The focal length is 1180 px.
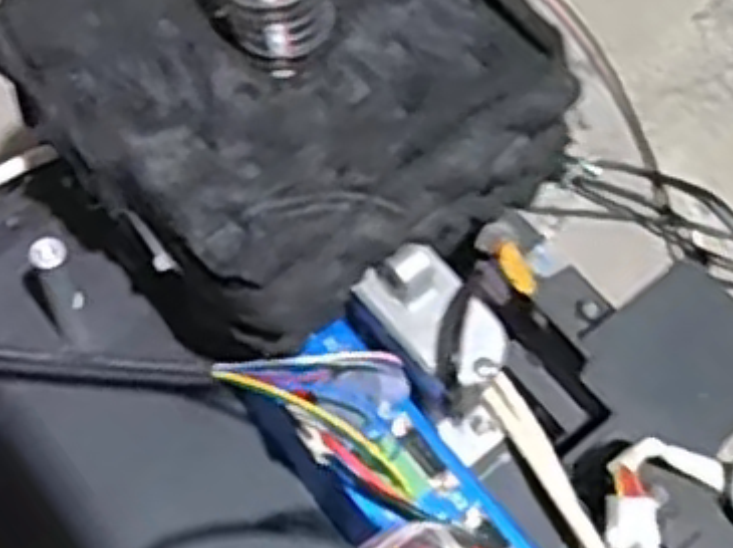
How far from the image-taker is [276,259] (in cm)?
45.6

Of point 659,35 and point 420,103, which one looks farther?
point 659,35

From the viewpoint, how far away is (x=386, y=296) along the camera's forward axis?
50.5 centimetres

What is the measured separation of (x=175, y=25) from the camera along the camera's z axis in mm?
502

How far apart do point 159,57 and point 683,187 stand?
467mm

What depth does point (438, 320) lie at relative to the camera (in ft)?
1.663

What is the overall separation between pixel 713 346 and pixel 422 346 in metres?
0.211

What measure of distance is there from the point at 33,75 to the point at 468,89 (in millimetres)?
186

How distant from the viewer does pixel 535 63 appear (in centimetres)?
50.3

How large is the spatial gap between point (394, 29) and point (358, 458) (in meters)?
0.185

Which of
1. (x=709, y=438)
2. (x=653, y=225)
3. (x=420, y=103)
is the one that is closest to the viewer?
(x=420, y=103)

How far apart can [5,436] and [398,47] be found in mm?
266

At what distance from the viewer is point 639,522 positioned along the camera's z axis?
1.848 feet

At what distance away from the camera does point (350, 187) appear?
0.472 metres

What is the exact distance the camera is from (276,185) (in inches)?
18.53

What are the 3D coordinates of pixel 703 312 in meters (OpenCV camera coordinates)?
(0.178, 0.019, 0.652)

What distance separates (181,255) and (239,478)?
0.477 feet

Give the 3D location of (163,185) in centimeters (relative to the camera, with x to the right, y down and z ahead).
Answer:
(-8.3, -3.6, 47.6)

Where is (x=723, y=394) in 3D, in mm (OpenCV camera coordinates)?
(185, 62, 644)

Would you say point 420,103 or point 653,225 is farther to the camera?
point 653,225

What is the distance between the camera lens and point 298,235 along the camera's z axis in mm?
464

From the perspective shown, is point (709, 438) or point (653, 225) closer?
point (709, 438)

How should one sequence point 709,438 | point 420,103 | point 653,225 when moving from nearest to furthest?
point 420,103 → point 709,438 → point 653,225
